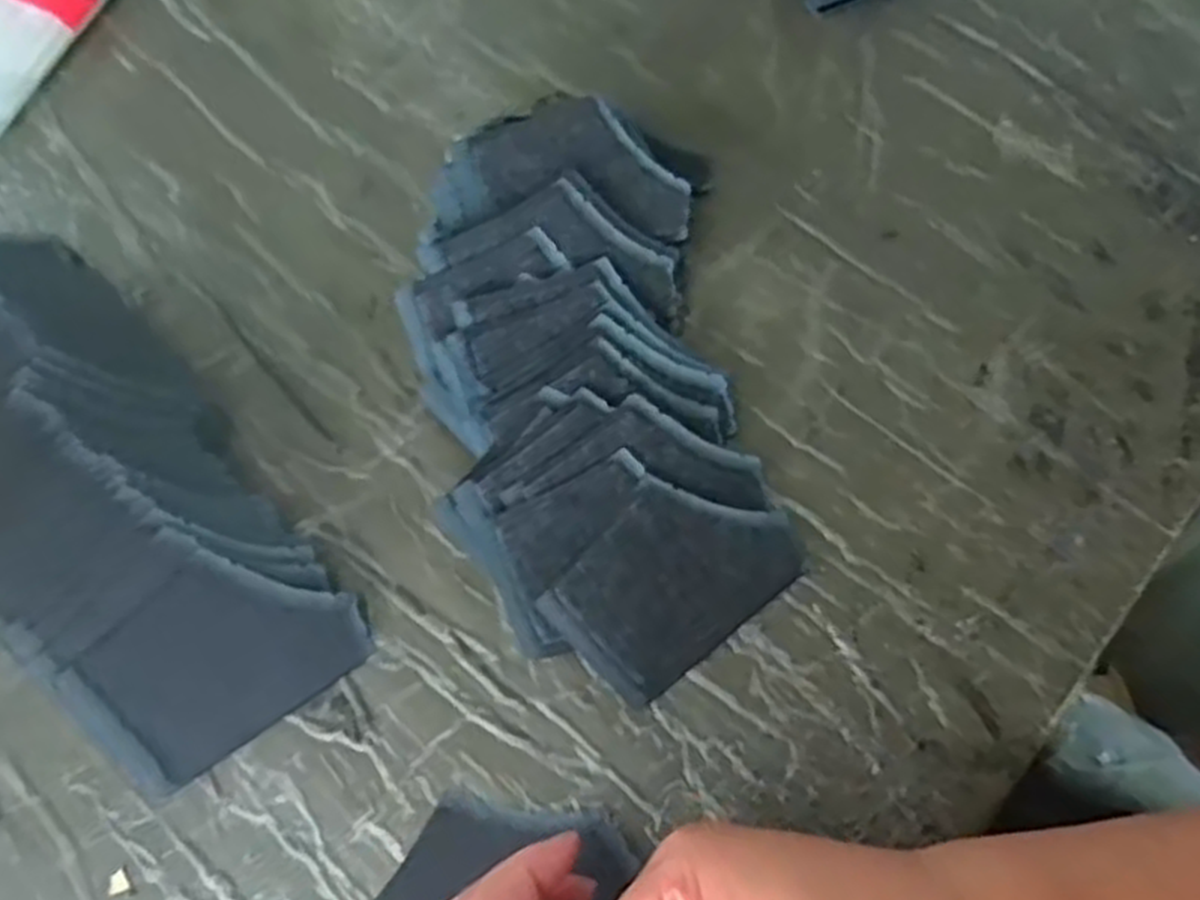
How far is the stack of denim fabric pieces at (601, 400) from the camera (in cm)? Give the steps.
Edges: (515, 114), (655, 701)
Real size ≈ 27.5 cm
Apparent size = √((655 − 515)² + (701 − 114)²) = 603 px
Focal length ≈ 950 px
Depth = focal length × real size ÷ apparent size = 950 × 27.5 ÷ 603 = 43.3 cm
